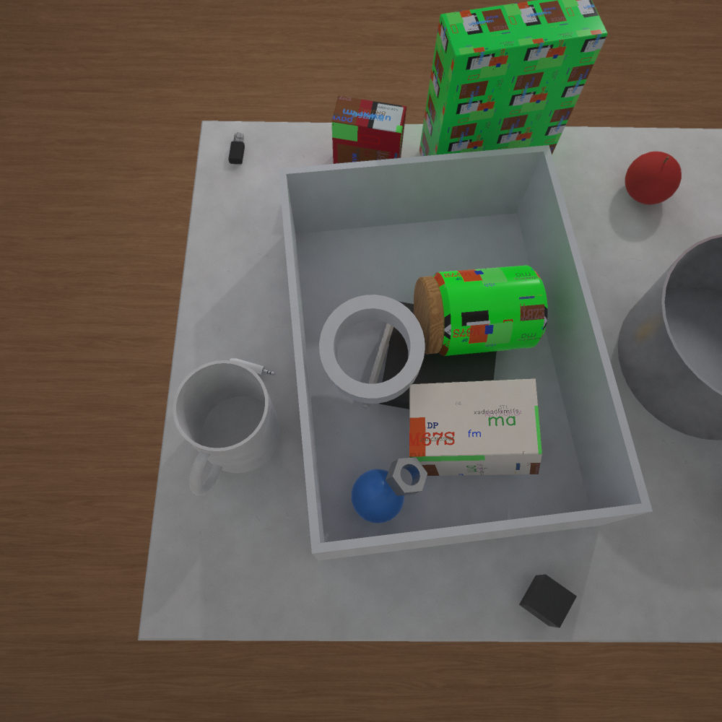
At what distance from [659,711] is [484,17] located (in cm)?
146.0

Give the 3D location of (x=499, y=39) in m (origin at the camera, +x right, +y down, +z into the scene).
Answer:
(0.139, -0.324, 0.612)

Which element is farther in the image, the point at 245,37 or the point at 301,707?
the point at 245,37

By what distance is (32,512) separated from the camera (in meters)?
1.492

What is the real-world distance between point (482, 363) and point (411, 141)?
0.339 metres

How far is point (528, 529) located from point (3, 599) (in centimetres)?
137.1

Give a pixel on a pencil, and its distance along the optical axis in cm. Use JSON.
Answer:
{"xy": [380, 359], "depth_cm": 66.5}

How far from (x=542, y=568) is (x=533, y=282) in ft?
0.967

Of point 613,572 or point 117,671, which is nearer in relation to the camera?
point 613,572

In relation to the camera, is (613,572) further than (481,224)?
No

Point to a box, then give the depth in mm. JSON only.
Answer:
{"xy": [367, 130], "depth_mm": 716}

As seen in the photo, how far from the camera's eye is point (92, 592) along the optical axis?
143.0 cm

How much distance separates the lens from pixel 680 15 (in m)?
2.129

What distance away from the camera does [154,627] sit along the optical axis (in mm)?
603

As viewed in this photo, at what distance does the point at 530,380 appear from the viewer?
0.583m

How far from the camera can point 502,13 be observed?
62.4 centimetres

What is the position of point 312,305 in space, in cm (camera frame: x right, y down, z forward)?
(-5.8, -6.7, 72.9)

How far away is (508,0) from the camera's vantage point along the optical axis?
2.141m

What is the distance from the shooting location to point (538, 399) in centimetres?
69.1
